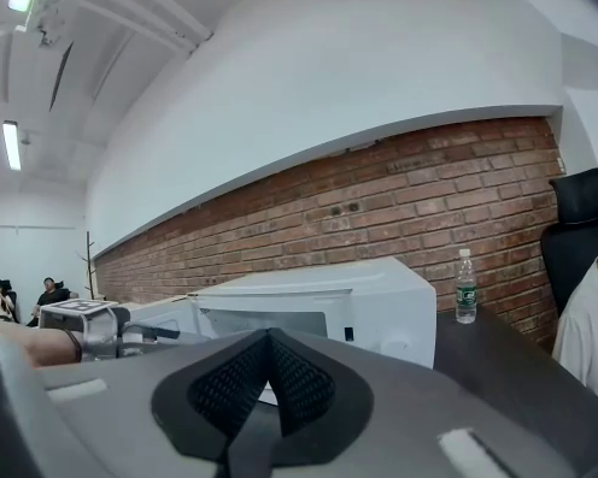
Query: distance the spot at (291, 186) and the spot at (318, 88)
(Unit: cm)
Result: 42.5
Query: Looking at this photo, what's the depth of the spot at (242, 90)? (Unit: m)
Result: 0.743
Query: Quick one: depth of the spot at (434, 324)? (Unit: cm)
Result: 17.3
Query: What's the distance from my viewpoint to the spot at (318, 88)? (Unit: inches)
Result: 24.1
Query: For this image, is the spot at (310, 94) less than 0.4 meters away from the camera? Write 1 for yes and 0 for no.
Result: 0
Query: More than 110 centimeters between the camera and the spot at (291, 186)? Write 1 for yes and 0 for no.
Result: 0
